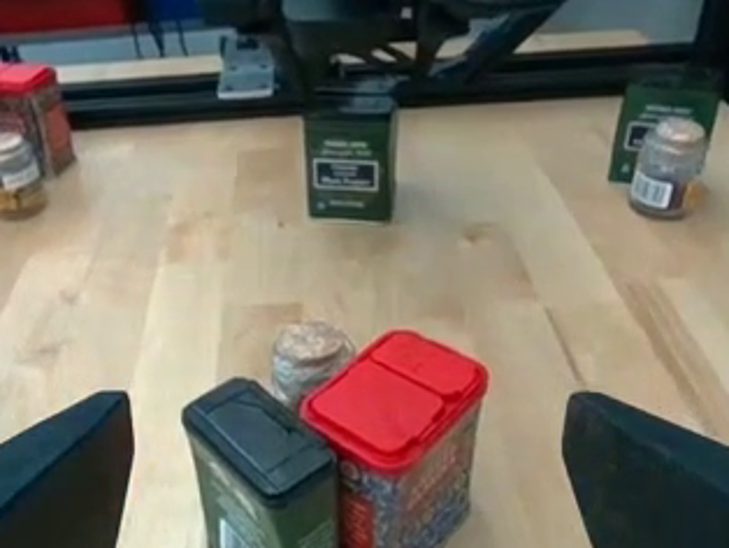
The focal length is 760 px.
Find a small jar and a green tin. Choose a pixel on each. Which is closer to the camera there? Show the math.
Small jar: at (674, 149), depth: about 47.8 cm
Green tin: at (265, 460), depth: about 25.2 cm
Compare the depths: 25.2 < 47.8
Closer: green tin
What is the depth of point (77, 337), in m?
0.444
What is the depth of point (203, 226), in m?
0.537
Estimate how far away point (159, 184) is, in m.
0.595
